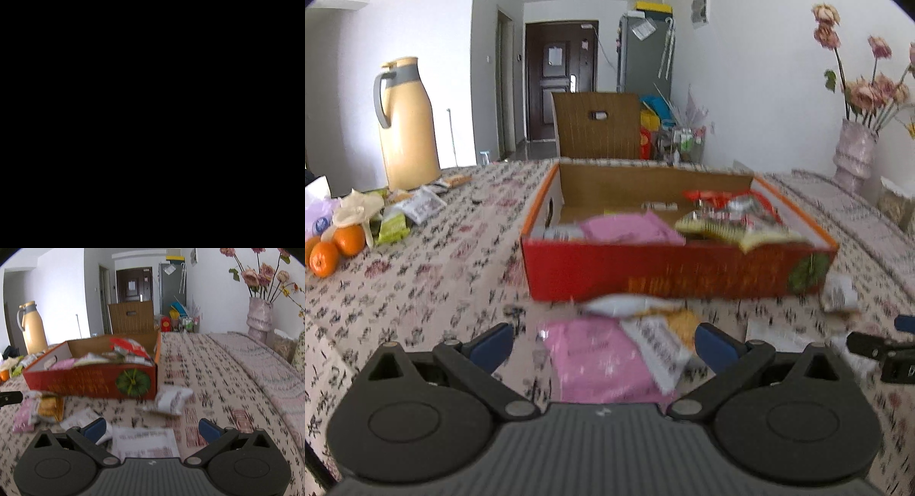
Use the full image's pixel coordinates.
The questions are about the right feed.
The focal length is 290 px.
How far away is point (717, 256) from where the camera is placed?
228 millimetres

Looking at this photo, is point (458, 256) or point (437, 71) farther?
point (437, 71)

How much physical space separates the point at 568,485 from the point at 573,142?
1.204 m

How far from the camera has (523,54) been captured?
3.625m

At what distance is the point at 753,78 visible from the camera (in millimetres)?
1173

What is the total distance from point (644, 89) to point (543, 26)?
8.089 ft

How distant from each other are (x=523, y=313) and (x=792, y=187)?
2.282 feet

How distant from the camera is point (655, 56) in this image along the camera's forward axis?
2434 millimetres

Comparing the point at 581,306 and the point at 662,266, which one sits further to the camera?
the point at 581,306

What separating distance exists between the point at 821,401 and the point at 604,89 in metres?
4.850

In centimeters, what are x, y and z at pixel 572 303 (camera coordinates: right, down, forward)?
(-3.0, 4.5, 26.0)

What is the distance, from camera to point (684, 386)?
18.8cm

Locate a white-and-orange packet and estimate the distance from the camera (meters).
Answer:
(659,335), 0.191 meters

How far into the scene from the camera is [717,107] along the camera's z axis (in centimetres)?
166.5

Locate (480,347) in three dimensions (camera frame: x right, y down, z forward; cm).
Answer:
(-5.0, 3.7, 10.2)

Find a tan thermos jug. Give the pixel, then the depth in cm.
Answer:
(407, 126), 45.1 cm

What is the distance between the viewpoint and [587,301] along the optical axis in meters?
0.257

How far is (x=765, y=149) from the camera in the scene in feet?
3.913

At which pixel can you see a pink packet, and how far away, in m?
[598,363], 0.182 m

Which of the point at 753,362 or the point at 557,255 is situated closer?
the point at 753,362
